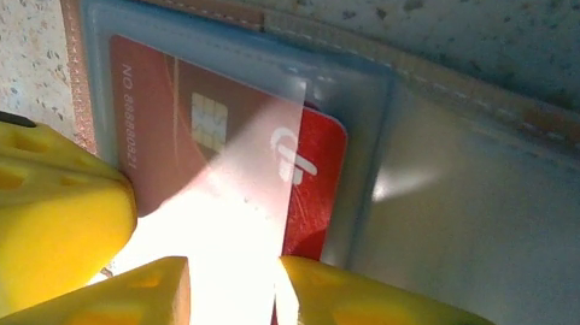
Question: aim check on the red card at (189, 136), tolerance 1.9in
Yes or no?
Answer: yes

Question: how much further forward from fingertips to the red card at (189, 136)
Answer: Estimated 16mm.

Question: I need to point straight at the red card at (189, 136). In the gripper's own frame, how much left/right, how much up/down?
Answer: You'd move 9mm to the left and 24mm up.

